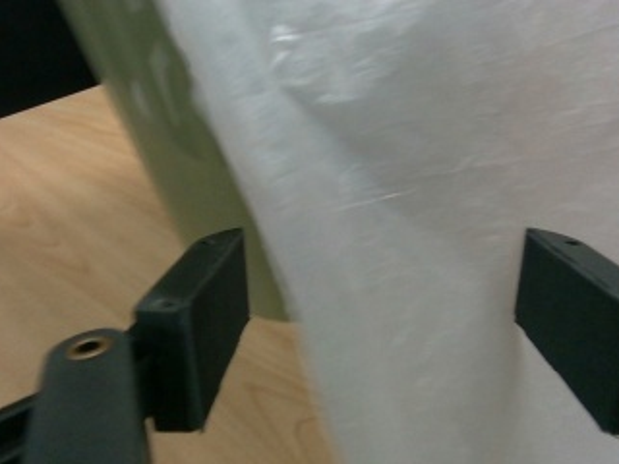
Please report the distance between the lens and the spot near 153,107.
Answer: From the lens, the spot near 153,107 is about 17.0 cm away.
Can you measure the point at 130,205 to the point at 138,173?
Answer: The segment joining the point at 130,205 and the point at 138,173 has a length of 4.7 cm.
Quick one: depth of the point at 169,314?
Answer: In this image, the depth of the point at 169,314 is roughly 6.8 cm.
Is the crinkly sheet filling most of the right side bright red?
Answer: No, it's whitish.
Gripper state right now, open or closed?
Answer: The gripper is open, with a wide gap between its fingers.
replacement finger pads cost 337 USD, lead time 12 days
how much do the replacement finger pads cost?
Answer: 337 USD
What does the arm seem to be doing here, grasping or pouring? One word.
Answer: Grasping
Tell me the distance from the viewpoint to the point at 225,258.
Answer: The distance from the camera to the point at 225,258 comes out to 9.1 cm.
